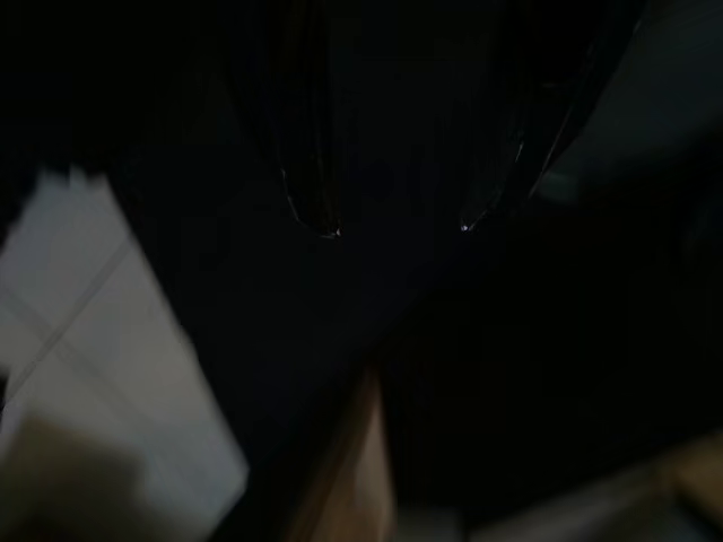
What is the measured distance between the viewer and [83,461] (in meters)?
0.783

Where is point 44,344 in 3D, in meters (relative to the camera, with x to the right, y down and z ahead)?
(-0.548, 0.117, 0.771)

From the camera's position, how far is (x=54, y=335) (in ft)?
2.511

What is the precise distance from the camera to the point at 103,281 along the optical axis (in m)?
0.736

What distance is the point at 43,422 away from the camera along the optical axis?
788 mm

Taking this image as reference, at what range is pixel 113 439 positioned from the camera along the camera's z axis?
2.546 ft

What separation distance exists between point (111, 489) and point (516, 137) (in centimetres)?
93.1

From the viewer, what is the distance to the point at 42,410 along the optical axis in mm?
788

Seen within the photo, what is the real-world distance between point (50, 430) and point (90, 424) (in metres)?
0.078

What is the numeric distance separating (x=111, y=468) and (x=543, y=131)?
915mm

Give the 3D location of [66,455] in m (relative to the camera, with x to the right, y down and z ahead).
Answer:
(-0.522, 0.317, 0.787)

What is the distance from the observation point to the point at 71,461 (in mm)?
787

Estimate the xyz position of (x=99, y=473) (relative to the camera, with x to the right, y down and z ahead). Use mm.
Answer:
(-457, 346, 779)

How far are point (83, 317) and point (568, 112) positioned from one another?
857 mm

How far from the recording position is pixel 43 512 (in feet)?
2.630

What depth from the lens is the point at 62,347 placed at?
765 mm

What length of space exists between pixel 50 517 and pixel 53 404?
0.691ft

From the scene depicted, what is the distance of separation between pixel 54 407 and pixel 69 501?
0.175 m
